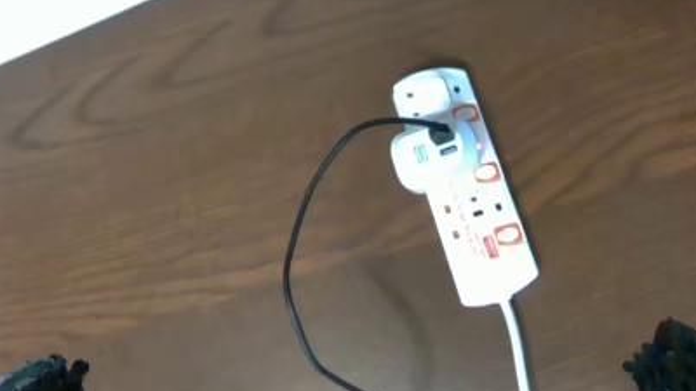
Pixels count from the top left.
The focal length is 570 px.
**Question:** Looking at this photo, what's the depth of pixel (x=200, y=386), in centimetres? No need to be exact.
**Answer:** 53 centimetres.

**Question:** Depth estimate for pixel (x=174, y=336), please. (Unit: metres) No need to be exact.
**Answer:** 0.55 metres.

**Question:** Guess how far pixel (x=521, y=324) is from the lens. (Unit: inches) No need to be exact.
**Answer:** 18 inches.

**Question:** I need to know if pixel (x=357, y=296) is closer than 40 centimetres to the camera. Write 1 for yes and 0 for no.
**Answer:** 0

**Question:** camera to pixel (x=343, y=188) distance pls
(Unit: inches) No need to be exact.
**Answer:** 21 inches.

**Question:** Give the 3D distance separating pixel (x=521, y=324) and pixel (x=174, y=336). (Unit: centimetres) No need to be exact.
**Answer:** 32 centimetres.

